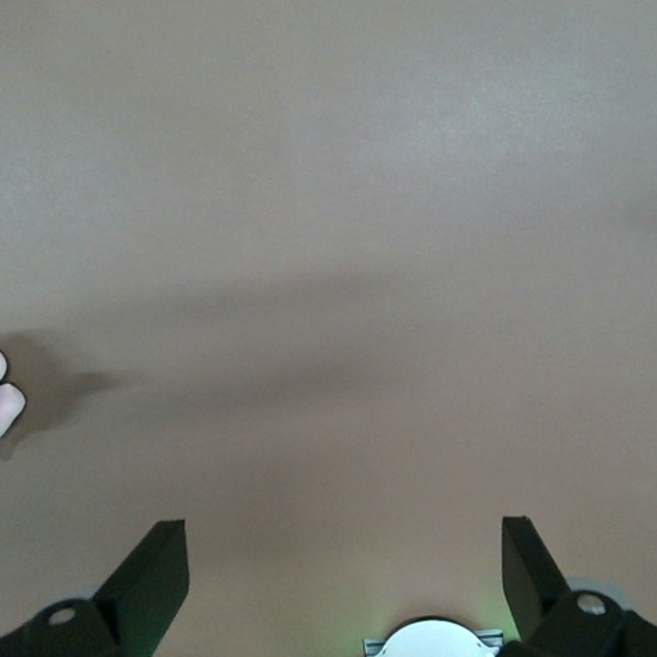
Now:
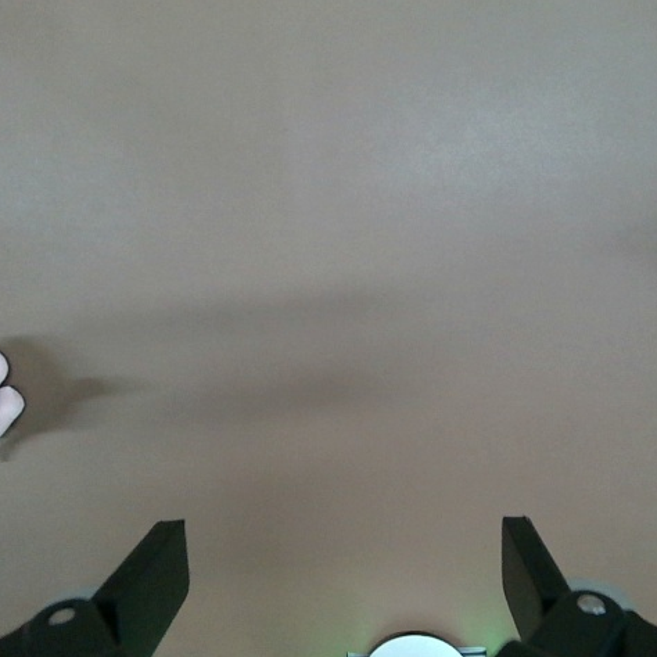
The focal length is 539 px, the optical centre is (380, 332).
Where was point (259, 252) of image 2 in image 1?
[260, 237]
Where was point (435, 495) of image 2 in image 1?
[448, 480]
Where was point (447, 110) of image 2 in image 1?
[450, 81]
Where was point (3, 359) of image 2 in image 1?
[1, 356]
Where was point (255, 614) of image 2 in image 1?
[269, 605]
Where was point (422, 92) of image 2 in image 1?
[423, 63]
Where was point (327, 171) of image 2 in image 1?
[327, 149]
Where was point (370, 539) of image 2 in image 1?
[383, 526]
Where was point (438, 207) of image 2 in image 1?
[444, 184]
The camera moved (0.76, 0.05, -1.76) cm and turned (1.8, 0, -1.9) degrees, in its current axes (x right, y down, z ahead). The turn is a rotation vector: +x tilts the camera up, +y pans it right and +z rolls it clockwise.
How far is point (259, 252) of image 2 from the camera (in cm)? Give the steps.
Same point in image 1: (260, 237)
Lens distortion: small
Without the rotation = (260, 237) rotated by (-1.8, 0, 1.9) degrees = (264, 250)
Disparity in x = 264 - 259 = 5 px, too small to triangulate
Estimated depth ~ 60.2 cm
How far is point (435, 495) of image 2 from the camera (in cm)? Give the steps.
Same point in image 1: (448, 480)
Lens distortion: small
Without the rotation = (448, 480) rotated by (-1.8, 0, 1.9) degrees = (443, 501)
Disparity in x = 443 - 435 = 8 px, too small to triangulate
Estimated depth ~ 66.0 cm
